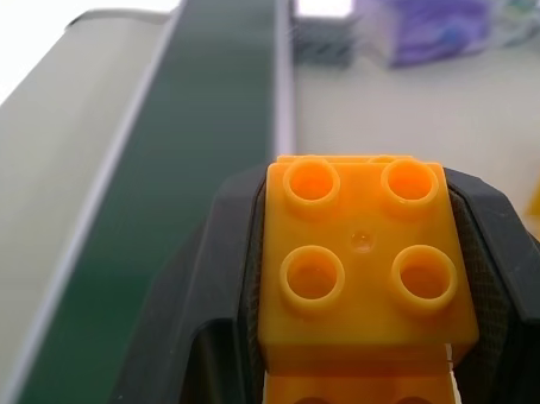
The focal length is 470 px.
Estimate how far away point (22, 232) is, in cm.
28.5
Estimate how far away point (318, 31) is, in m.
0.46
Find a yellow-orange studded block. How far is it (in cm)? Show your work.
Position in the image: (365, 290)
Opposite edges: (368, 158), (368, 371)
Size in pixels = 371 - 158 = 213 px
True size ≈ 3.5 cm
Depth = focal length × true size / size in pixels = 470 × 3.5 / 213 = 7.7 cm
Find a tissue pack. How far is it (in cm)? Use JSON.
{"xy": [413, 20], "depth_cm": 45.3}
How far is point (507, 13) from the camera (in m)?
0.50
